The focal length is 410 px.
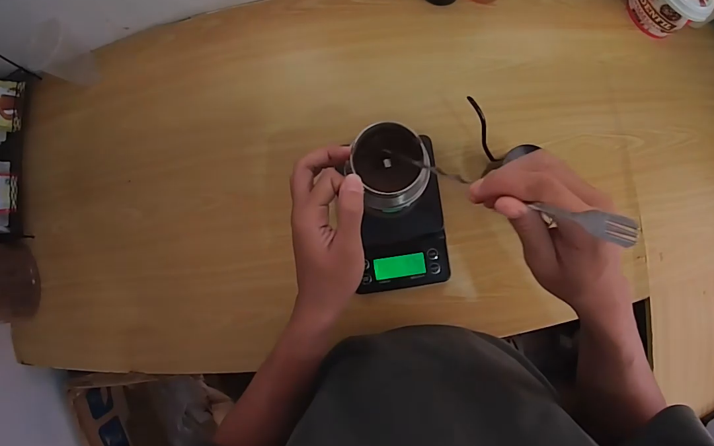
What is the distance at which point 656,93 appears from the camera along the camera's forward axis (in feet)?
1.679

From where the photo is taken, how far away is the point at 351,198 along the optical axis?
33.4 cm

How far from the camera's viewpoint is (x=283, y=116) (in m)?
0.553

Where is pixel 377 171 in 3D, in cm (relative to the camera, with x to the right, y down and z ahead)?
(1.8, -4.7, 36.5)

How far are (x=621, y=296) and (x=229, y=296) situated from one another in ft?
1.559

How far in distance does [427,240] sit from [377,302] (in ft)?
0.336

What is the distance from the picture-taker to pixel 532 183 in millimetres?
210

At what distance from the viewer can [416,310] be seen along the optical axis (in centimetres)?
50.9

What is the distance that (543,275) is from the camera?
248 mm

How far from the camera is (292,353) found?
0.360m

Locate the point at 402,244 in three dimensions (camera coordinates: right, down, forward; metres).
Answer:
(0.059, 0.027, 0.524)

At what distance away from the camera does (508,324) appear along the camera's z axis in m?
0.504

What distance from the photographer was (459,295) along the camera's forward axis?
1.679ft

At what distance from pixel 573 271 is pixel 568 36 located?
0.488 m

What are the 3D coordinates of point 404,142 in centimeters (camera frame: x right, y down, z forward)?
(4.1, -7.0, 34.8)
